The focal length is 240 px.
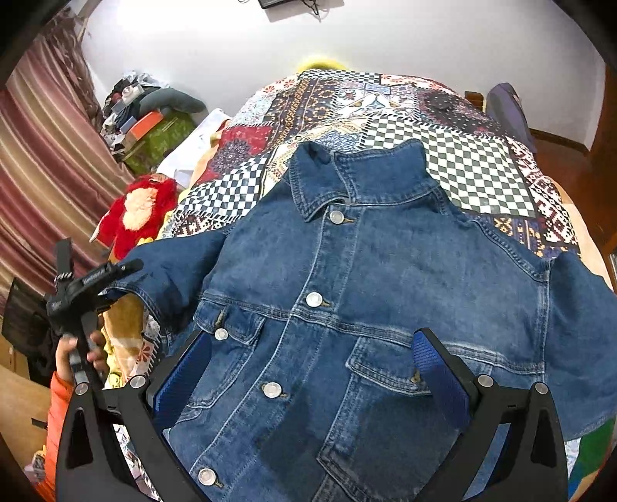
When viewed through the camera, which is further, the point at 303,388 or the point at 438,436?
the point at 303,388

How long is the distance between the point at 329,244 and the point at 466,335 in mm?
180

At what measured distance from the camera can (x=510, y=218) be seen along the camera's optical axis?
0.728ft

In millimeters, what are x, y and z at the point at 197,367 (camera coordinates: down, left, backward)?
(49, 51, -91)

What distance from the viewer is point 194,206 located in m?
0.440

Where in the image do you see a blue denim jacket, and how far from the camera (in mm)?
(366, 270), 247 mm

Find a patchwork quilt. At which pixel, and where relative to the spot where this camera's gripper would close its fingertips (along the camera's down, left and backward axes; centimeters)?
(462, 162), offset (-19.3, -24.3, -16.9)

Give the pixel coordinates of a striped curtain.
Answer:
(38, 173)

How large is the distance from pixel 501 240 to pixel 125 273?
49.8 centimetres

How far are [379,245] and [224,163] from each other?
1.557 ft

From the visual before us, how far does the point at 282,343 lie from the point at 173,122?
68.27 inches

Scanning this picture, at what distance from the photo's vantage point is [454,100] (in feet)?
1.314

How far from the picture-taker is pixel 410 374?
0.172 m

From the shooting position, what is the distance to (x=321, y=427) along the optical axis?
0.158 meters

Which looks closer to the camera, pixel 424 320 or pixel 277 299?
pixel 424 320

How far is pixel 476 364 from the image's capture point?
0.524ft

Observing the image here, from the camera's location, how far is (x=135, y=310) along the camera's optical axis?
0.352 meters

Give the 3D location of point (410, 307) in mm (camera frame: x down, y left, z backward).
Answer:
(46, -99, -217)

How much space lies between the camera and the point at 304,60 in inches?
40.44

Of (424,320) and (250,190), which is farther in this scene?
(250,190)
